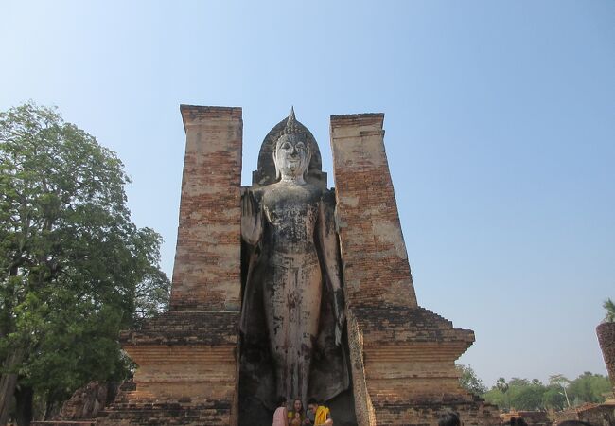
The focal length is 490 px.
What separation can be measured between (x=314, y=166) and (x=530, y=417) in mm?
15734

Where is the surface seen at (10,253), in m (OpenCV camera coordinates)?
(-10.02, 1.36, 16.39)

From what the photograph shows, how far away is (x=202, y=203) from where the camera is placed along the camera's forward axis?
6.84 meters

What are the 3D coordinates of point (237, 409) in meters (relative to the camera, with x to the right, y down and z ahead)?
(-0.85, 2.37, 5.85)

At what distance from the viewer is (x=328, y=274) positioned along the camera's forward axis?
7012mm

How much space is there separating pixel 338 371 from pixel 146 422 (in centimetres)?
277

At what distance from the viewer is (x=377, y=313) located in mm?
6023

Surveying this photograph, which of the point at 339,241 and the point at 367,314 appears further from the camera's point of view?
the point at 339,241

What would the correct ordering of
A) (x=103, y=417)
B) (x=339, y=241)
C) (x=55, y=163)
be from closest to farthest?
(x=103, y=417) < (x=339, y=241) < (x=55, y=163)

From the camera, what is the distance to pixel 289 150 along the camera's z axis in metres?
7.88

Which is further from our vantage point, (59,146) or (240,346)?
(59,146)

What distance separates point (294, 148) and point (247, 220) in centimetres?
157

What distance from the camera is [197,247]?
6480 millimetres

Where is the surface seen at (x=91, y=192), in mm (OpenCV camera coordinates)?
(-8201, -772, 18406)

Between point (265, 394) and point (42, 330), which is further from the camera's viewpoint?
point (42, 330)

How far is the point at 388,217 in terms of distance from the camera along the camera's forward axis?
6.93 m

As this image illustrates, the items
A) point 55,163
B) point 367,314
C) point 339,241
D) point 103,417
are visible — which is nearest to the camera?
point 103,417

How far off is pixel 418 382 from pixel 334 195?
3.18 metres

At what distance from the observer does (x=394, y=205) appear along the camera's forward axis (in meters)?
7.03

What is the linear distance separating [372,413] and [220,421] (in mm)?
1640

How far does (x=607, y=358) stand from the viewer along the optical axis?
15586 millimetres

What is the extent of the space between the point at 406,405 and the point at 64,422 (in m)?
11.5

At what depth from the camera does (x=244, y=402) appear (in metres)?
6.65
